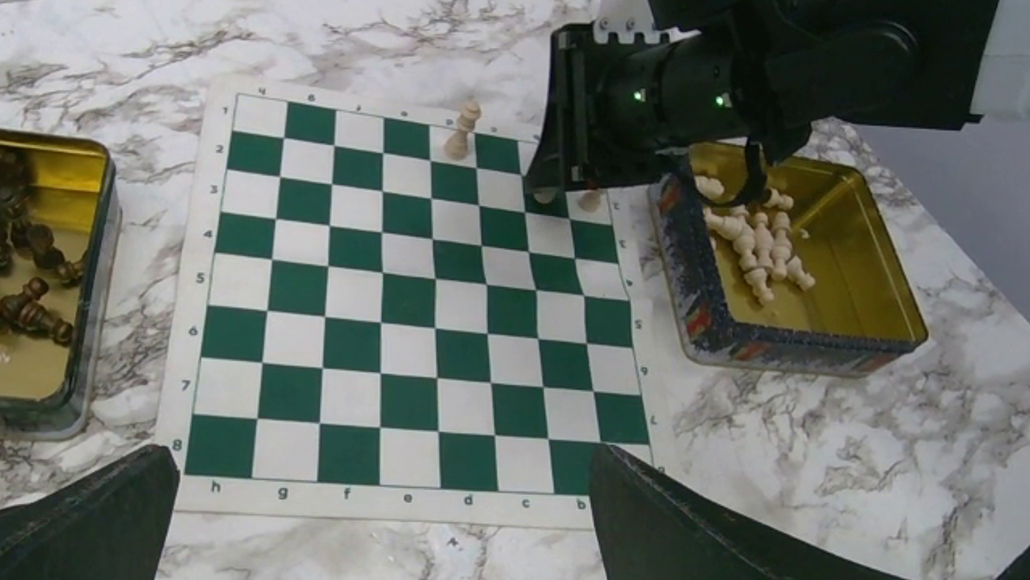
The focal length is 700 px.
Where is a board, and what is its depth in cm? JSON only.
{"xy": [409, 372], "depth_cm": 45.1}
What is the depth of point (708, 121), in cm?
35.9
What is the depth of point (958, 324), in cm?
60.1
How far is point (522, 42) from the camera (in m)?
0.62
